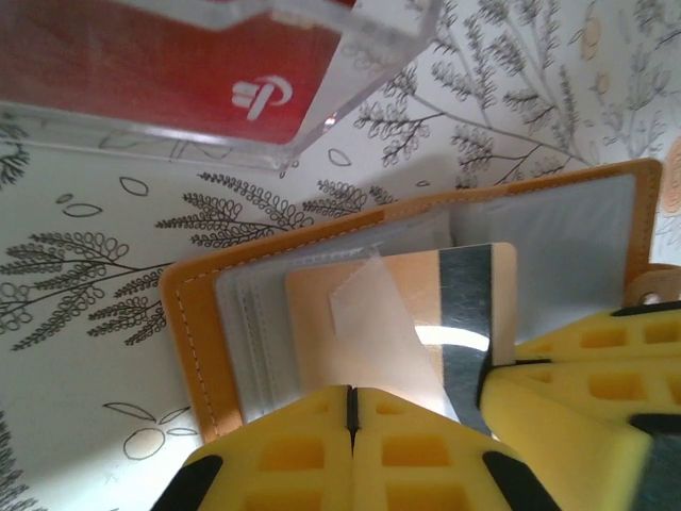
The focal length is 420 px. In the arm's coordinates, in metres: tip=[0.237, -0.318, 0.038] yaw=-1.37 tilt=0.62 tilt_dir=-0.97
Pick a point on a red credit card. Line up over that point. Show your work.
Red credit card: pixel (214, 75)
Going straight down, the gripper lands at: (336, 394)
Error right in the image ≈ -0.024 m
Error up in the image ≈ 0.069 m
Image right, in the arm's axes = (cos(yaw), sin(yaw)) = (cos(-1.37), sin(-1.37)) = (0.199, -0.980)
Image up, in the arm's axes = (-sin(yaw), cos(yaw)) = (0.980, 0.199)
Move = error right * image right + error up * image up = -0.024 * (0.199, -0.980) + 0.069 * (0.980, 0.199) = (0.063, 0.037) m
New position = tip + move = (0.237, -0.318) + (0.063, 0.037) = (0.300, -0.281) m
Distance to move = sqrt(0.063^2 + 0.037^2) = 0.073 m
Lined up already (within 0.02 m)? 0.073 >= 0.02, so no
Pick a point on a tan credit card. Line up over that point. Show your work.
Tan credit card: pixel (458, 289)
Going straight down, the gripper lands at: (336, 394)
Error right in the image ≈ 0.026 m
Error up in the image ≈ 0.024 m
Image right, in the arm's axes = (cos(yaw), sin(yaw)) = (cos(-1.37), sin(-1.37)) = (0.199, -0.980)
Image up, in the arm's axes = (-sin(yaw), cos(yaw)) = (0.980, 0.199)
Move = error right * image right + error up * image up = 0.026 * (0.199, -0.980) + 0.024 * (0.980, 0.199) = (0.029, -0.021) m
New position = tip + move = (0.237, -0.318) + (0.029, -0.021) = (0.266, -0.339) m
Distance to move = sqrt(0.029^2 + (-0.021)^2) = 0.036 m
Lined up already (within 0.02 m)? 0.036 >= 0.02, so no
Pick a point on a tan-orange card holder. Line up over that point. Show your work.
Tan-orange card holder: pixel (193, 320)
Going straight down, the gripper lands at: (336, 394)
Error right in the image ≈ -0.028 m
Error up in the image ≈ 0.021 m
Image right, in the arm's axes = (cos(yaw), sin(yaw)) = (cos(-1.37), sin(-1.37)) = (0.199, -0.980)
Image up, in the arm's axes = (-sin(yaw), cos(yaw)) = (0.980, 0.199)
Move = error right * image right + error up * image up = -0.028 * (0.199, -0.980) + 0.021 * (0.980, 0.199) = (0.015, 0.032) m
New position = tip + move = (0.237, -0.318) + (0.015, 0.032) = (0.252, -0.286) m
Distance to move = sqrt(0.015^2 + 0.032^2) = 0.035 m
Lined up already (within 0.02 m)? 0.035 >= 0.02, so no
